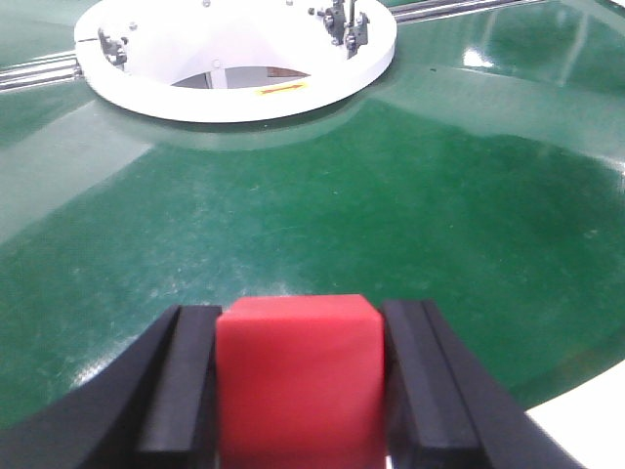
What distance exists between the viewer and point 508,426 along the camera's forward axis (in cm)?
7.7

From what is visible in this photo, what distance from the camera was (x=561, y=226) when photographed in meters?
0.519

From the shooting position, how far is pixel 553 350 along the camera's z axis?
407mm

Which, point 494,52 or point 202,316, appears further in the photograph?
point 494,52

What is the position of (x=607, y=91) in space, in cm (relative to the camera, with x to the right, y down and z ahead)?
(45.8, -18.2, 72.6)

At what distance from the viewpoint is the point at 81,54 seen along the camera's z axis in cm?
79.4

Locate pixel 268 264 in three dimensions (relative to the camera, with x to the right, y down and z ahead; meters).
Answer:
(-0.034, 0.053, 0.496)

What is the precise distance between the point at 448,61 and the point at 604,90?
0.778 ft

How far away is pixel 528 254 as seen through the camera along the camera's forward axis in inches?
19.26

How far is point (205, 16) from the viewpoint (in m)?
1.155

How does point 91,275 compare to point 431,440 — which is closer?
point 431,440

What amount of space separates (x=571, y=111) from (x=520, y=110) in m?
0.068

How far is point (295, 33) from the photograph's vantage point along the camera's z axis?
114.1 centimetres

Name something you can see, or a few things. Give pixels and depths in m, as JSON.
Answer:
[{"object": "green belt", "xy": [410, 194], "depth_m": 0.568}, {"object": "red cube", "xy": [296, 381], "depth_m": 0.099}]

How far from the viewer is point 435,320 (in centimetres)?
10.7

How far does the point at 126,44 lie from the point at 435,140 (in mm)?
682

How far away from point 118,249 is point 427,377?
1.572ft

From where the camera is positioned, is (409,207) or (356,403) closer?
(356,403)
